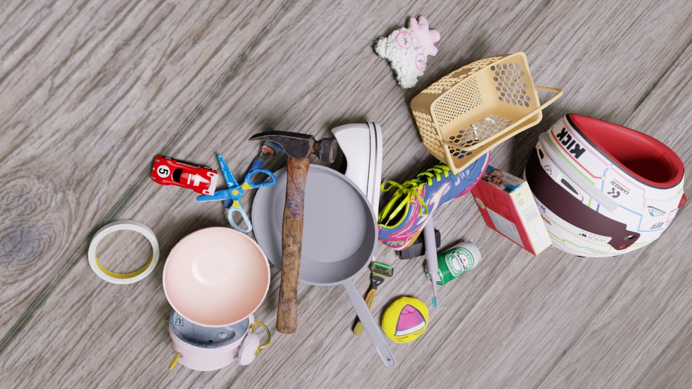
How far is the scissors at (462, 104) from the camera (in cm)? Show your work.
Opposite edges: (435, 115), (479, 90)
True size across the line of sight: about 8.8 cm
Size in the image = sqrt((479 - 435)^2 + (115 - 90)^2) = 51 px
Focal length: about 500 px
Depth = focal length * true size / size in the image = 500 * 8.8 / 51 = 86.3 cm
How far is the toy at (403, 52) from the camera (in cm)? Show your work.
Opposite edges: (391, 68), (439, 32)
True size across the line of sight: about 9.4 cm
Size in the image = sqrt((439 - 391)^2 + (68 - 32)^2) = 60 px
Depth = focal length * true size / size in the image = 500 * 9.4 / 60 = 78.3 cm
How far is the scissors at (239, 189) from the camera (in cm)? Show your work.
Opposite edges: (261, 159), (229, 223)
True size across the line of sight: about 10.6 cm
Size in the image = sqrt((261 - 229)^2 + (223 - 159)^2) = 72 px
Depth = focal length * true size / size in the image = 500 * 10.6 / 72 = 73.6 cm
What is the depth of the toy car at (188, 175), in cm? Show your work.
Opposite edges: (151, 168), (217, 184)
True size across the line of sight: about 9.6 cm
Size in the image = sqrt((217 - 151)^2 + (184 - 168)^2) = 68 px
Depth = focal length * true size / size in the image = 500 * 9.6 / 68 = 70.6 cm
